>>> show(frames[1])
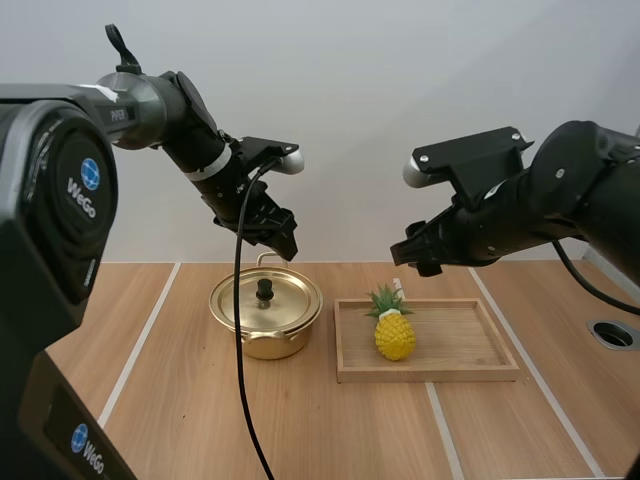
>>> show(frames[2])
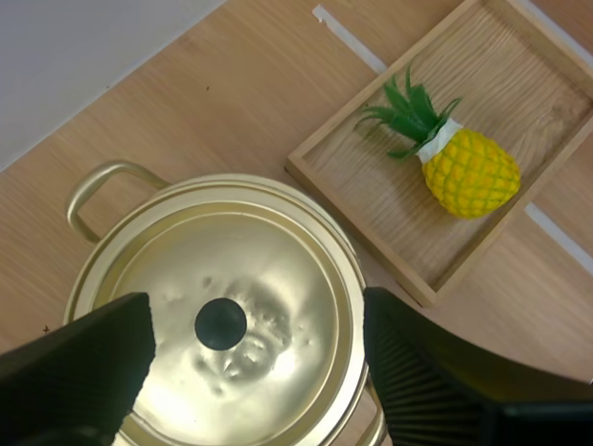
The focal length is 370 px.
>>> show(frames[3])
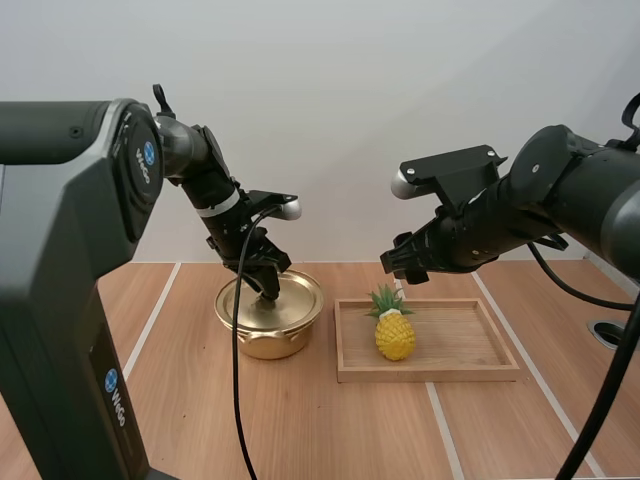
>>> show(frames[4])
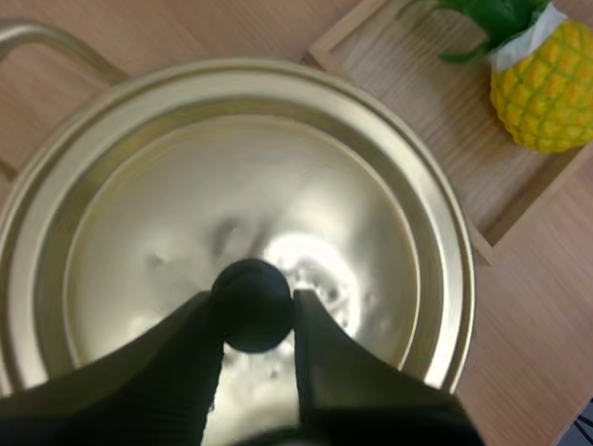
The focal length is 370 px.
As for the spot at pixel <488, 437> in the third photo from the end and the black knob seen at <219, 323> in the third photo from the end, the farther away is the black knob seen at <219, 323> in the third photo from the end.
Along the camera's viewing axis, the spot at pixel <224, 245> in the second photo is 220 mm out.
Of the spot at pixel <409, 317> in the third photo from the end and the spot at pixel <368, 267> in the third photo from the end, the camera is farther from the spot at pixel <368, 267> in the third photo from the end.
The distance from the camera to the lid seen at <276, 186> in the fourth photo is 149 mm.
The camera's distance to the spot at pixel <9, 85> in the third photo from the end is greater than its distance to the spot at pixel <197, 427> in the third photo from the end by 85 mm.
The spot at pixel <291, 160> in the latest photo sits 148 mm from the camera.
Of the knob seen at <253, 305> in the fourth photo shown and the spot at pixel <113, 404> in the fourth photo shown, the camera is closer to the spot at pixel <113, 404> in the fourth photo shown.
